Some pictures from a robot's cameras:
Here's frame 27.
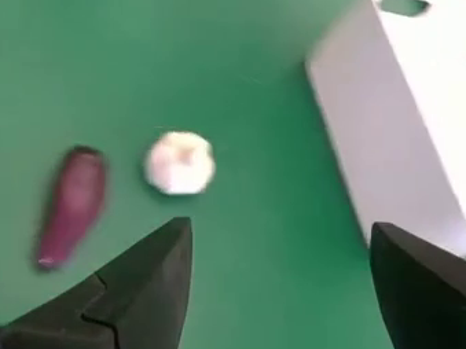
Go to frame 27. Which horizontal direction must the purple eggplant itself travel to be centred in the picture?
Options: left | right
right
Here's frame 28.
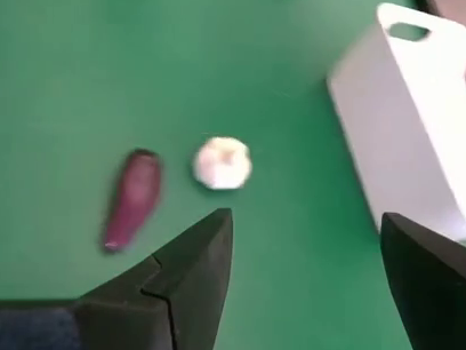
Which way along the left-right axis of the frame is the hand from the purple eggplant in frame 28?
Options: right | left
right
